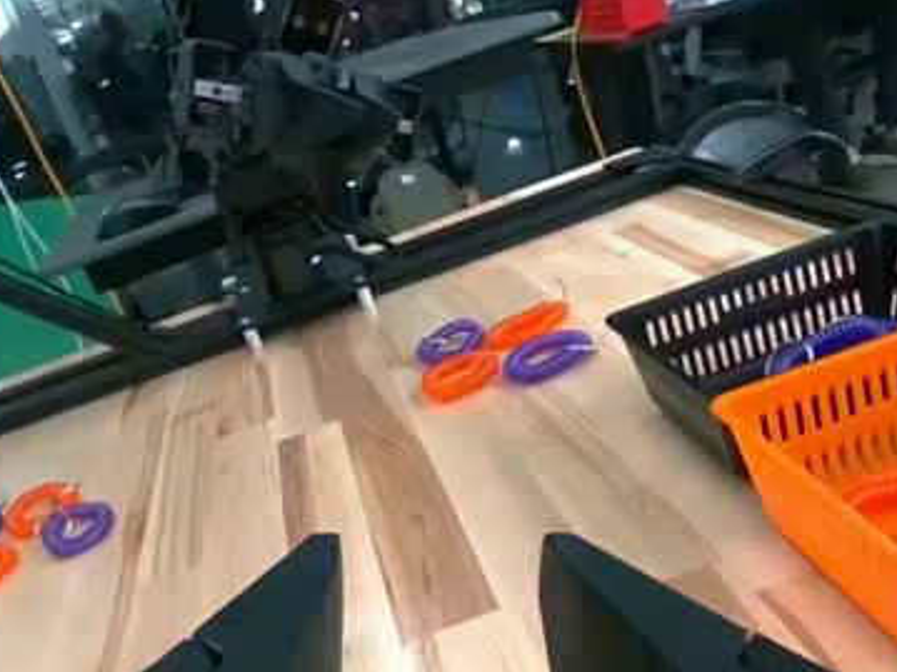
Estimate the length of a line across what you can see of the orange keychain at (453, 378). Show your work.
Actual size ≈ 5.2 cm
Edges: (423, 389), (498, 364)
Apparent size = √((498 − 423)² + (389 − 364)²) = 79 px
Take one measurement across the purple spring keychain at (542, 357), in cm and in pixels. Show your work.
Actual size ≈ 6.0 cm
Edges: (506, 376), (588, 335)
Apparent size = √((588 − 506)² + (376 − 335)²) = 92 px
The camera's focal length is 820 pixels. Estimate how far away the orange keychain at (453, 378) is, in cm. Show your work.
Depth = focal length × actual size ÷ apparent size = 820 × 5.2 ÷ 79 = 54.0 cm
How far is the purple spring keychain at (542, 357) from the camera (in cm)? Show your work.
Depth = focal length × actual size ÷ apparent size = 820 × 6.0 ÷ 92 = 53.5 cm
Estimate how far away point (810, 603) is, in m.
0.286
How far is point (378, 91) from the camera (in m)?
0.552
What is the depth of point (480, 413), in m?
0.484
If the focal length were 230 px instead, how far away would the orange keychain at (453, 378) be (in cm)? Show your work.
Depth = focal length × actual size ÷ apparent size = 230 × 5.2 ÷ 79 = 15.1 cm
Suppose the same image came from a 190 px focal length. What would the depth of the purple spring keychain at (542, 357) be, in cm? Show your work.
Depth = focal length × actual size ÷ apparent size = 190 × 6.0 ÷ 92 = 12.4 cm
